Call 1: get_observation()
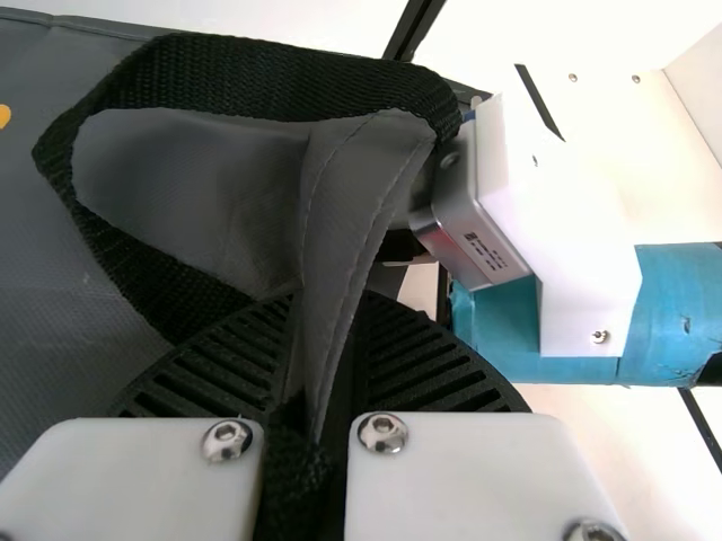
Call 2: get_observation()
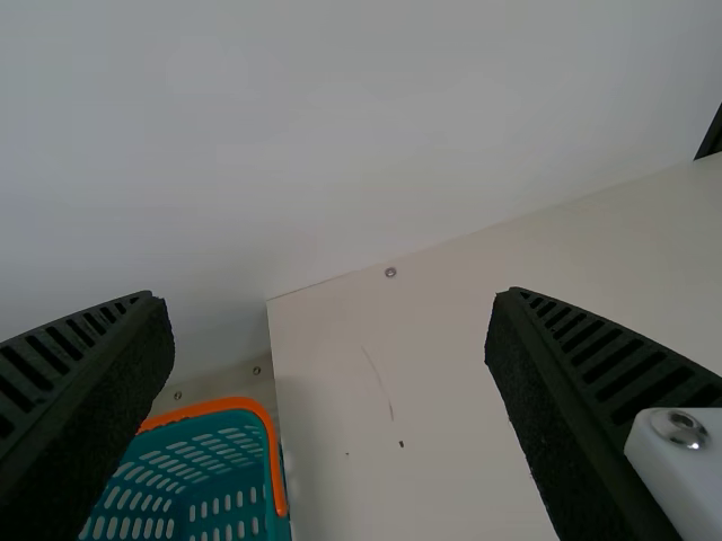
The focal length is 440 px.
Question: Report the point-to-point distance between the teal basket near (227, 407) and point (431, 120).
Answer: 0.365 m.

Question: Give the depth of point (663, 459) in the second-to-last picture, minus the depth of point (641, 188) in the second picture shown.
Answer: -0.136 m.

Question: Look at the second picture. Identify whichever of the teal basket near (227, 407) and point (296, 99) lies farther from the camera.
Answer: The teal basket near (227, 407).

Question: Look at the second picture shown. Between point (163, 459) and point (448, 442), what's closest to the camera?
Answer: Point (448, 442).

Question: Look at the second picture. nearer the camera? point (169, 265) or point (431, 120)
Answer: Point (431, 120).

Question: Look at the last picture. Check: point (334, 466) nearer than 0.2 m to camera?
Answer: No.

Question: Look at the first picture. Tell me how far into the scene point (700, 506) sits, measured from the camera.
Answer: 0.403 m.

